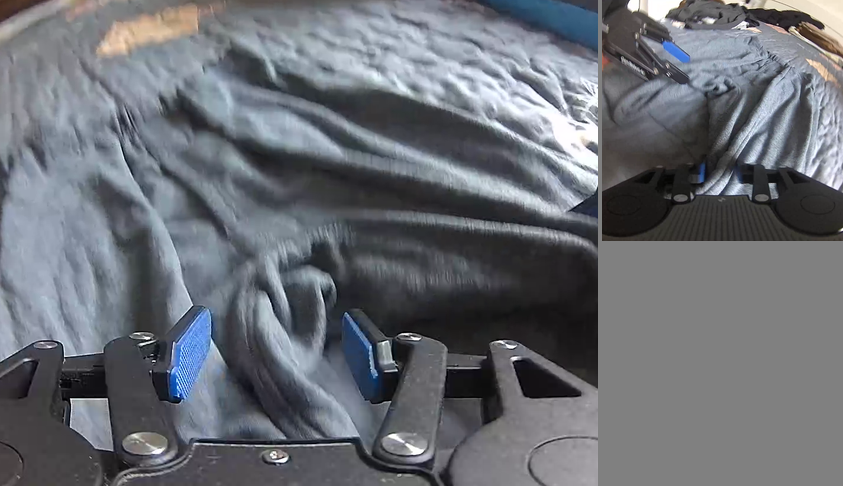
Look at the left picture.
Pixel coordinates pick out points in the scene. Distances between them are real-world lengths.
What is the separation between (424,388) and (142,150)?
0.33 meters

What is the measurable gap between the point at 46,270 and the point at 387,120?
267 millimetres

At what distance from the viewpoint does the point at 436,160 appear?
295 millimetres

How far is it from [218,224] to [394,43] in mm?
334

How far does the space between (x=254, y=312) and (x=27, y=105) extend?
52.6 cm

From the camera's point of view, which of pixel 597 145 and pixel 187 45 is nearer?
pixel 597 145

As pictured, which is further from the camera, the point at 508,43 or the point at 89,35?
the point at 89,35

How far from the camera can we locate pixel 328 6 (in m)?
0.59

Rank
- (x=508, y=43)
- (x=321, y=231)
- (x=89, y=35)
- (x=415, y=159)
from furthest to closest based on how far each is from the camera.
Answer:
(x=89, y=35) > (x=508, y=43) > (x=415, y=159) > (x=321, y=231)

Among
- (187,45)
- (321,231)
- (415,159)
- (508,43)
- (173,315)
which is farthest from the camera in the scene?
(187,45)

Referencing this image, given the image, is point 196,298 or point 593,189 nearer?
point 196,298

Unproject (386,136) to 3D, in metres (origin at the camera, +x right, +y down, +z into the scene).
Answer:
(0.067, -0.079, 0.322)

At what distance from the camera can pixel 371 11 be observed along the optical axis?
554mm

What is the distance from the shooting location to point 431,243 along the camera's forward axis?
22.0 centimetres

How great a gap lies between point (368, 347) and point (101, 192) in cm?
25.8

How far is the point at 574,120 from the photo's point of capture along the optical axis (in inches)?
13.25

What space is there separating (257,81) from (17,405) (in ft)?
1.23

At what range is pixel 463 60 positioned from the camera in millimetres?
421

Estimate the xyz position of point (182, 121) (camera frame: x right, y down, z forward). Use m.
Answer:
(-0.104, -0.107, 0.373)

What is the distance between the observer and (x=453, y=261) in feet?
0.69

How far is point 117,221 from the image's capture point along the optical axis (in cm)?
27.9

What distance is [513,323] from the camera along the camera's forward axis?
0.21 meters

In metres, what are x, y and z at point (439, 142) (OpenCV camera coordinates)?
(0.103, -0.072, 0.306)
